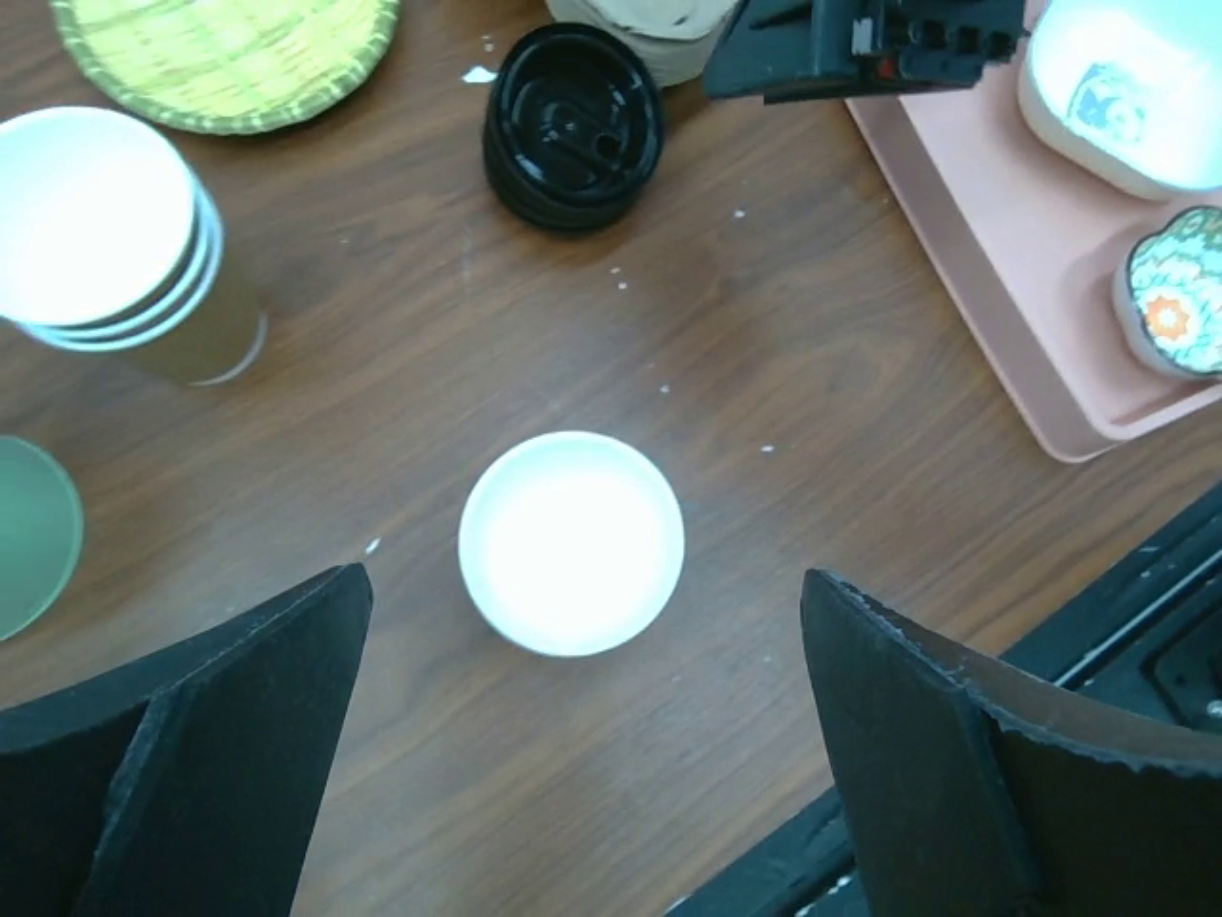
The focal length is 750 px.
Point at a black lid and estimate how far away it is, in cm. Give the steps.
Position in the image: (575, 106)
Edge pixels: (485, 127), (661, 127)
Size in the image = 661 - 485 = 176 px
Physical size ≈ 9.0 cm
Depth = focal length · physical size / size in the image = 750 · 9.0 / 176 = 38.4 cm
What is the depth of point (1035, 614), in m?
0.41
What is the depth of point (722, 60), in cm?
28.9
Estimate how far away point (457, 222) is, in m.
0.41
